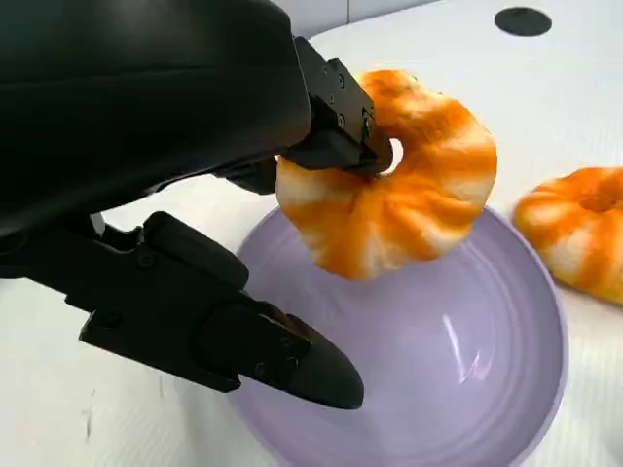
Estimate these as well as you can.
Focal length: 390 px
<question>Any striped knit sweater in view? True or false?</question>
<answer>false</answer>
